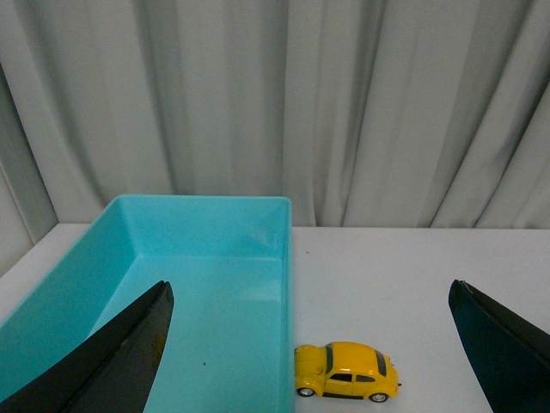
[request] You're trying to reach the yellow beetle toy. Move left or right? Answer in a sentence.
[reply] Relative to my fingers, the yellow beetle toy is on my right.
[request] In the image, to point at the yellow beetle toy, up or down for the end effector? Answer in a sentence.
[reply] To point right at the yellow beetle toy, the image-frame shift for the gripper is down.
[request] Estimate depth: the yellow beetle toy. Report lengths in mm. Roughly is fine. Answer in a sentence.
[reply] Along the camera's viewing axis, the yellow beetle toy is 312 mm out.
